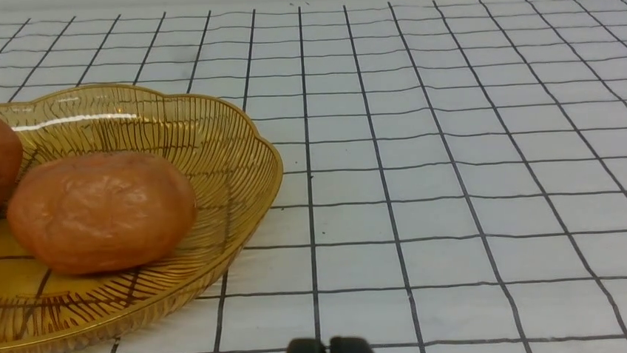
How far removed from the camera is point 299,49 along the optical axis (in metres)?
0.638

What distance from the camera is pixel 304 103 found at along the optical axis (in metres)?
0.537

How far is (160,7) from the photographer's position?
2.455 feet

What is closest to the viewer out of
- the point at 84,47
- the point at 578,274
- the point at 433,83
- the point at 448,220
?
the point at 578,274

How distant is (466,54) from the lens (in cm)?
61.3

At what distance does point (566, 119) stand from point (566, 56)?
12.3 centimetres

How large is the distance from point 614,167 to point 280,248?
23.0 centimetres

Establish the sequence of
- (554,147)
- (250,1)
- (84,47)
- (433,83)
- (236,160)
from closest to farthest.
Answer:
1. (236,160)
2. (554,147)
3. (433,83)
4. (84,47)
5. (250,1)

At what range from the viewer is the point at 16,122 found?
1.481 ft

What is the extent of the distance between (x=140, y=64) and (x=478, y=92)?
0.299 m

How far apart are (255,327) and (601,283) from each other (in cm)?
18.0

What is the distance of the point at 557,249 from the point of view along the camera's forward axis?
14.71 inches

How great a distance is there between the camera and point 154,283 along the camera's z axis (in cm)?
35.3

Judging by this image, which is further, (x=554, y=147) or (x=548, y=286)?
(x=554, y=147)

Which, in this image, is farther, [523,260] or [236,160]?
[236,160]

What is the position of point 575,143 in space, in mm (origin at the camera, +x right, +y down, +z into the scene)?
(182, -23, 473)

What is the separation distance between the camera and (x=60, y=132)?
0.459 metres

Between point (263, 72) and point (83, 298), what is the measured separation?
0.300 metres

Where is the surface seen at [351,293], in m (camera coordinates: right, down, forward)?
(0.020, 0.061, 0.346)

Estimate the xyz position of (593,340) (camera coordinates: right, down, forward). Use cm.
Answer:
(13.1, 7.7, 31.4)

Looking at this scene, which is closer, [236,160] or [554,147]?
[236,160]

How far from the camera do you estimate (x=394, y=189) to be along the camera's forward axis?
1.408ft

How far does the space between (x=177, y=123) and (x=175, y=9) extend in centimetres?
32.4
